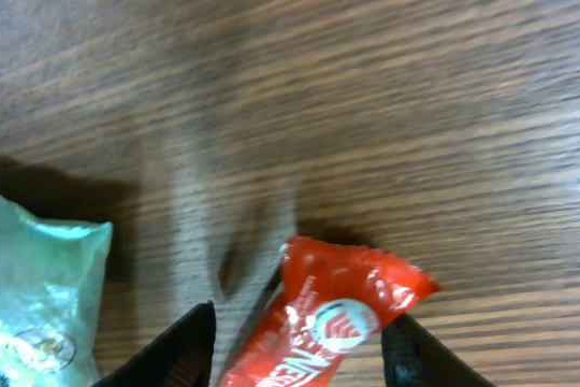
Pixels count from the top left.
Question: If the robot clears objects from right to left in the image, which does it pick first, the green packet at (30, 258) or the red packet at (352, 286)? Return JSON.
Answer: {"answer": "the red packet"}

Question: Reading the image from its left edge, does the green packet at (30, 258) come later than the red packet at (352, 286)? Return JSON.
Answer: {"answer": "no"}

